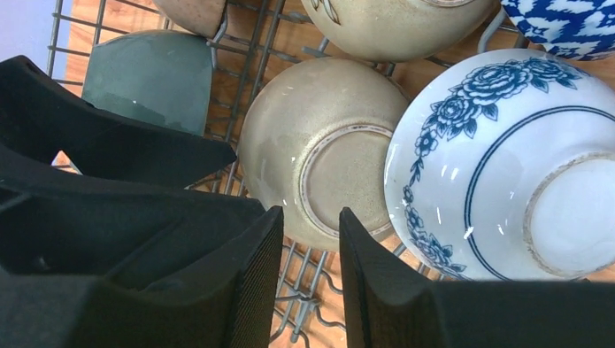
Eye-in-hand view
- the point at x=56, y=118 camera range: 0.200 metres
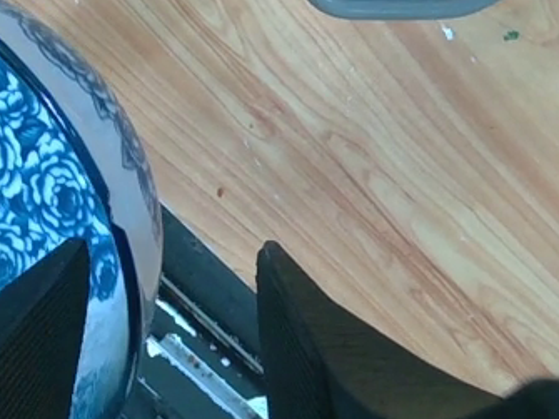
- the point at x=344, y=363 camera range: 0.085 metres
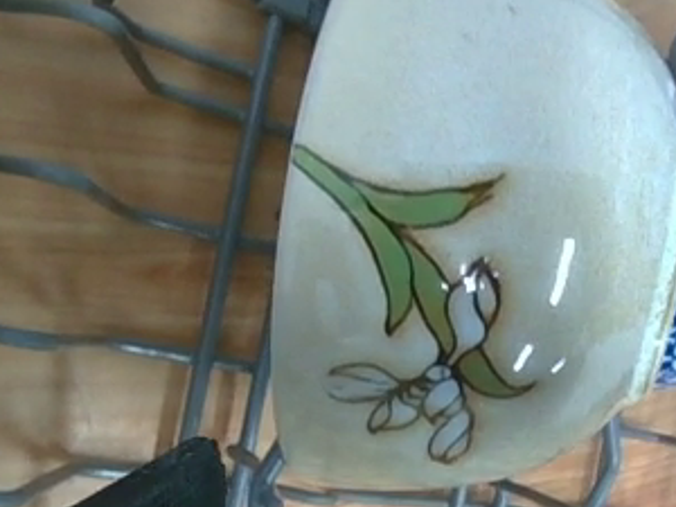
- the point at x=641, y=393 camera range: 0.177 metres
